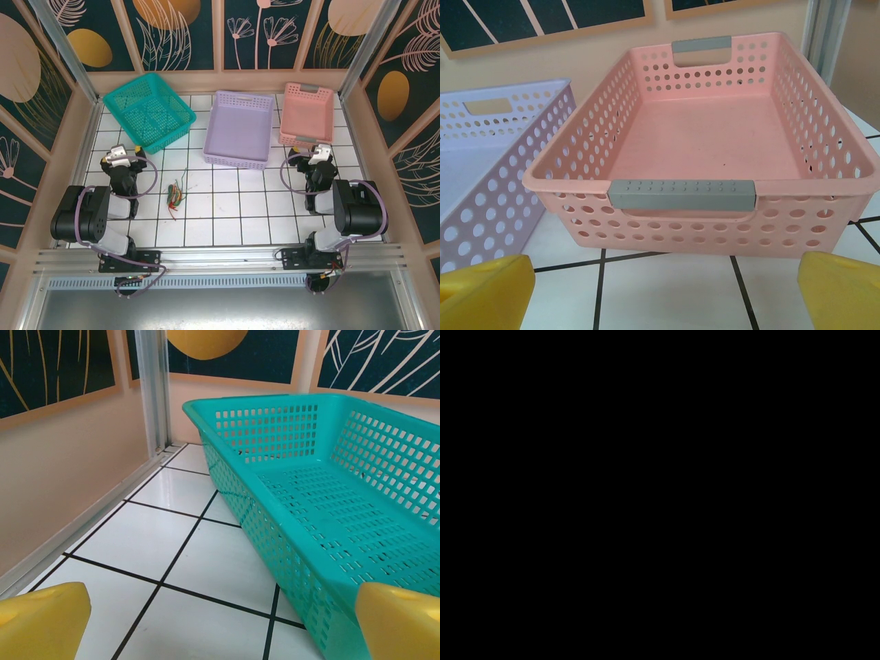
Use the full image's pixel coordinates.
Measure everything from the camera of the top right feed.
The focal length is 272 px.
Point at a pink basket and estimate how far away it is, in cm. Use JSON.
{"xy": [708, 137], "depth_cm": 31.9}
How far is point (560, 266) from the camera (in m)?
0.22
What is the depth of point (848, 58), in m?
0.40
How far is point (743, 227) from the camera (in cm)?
17.0
